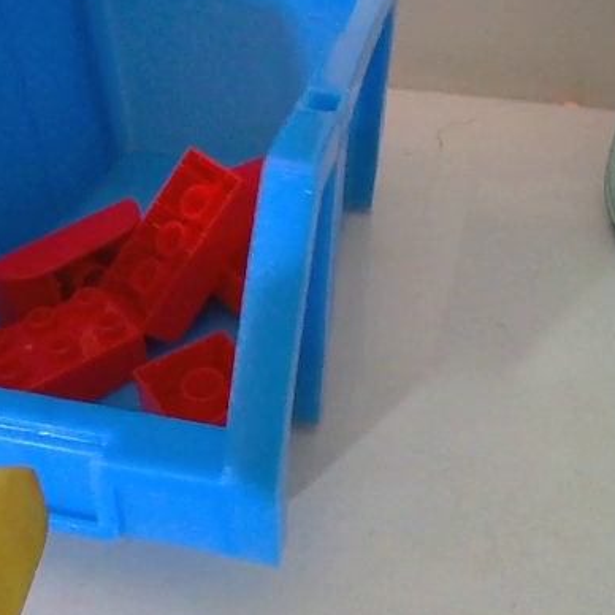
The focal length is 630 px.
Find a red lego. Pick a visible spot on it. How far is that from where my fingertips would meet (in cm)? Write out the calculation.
Where the fingertips would meet: at (354, 501), depth ≈ 9.4 cm
Red lego: at (43, 271), depth ≈ 21.0 cm
Forward = object depth - fingertip depth = 21.0 - 9.4 = 11.6 cm
Right of the fingertips ≈ -10.4 cm
Down from the fingertips ≈ -3.6 cm
Total distance = √(forward² + right² + down²) = √(11.6² + (-10.4)² + (-3.6)²) = 16.0 cm
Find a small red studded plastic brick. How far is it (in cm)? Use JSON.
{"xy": [167, 270], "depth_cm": 21.9}
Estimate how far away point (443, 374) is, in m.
0.228
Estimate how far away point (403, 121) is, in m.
0.398
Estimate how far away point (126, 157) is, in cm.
32.4
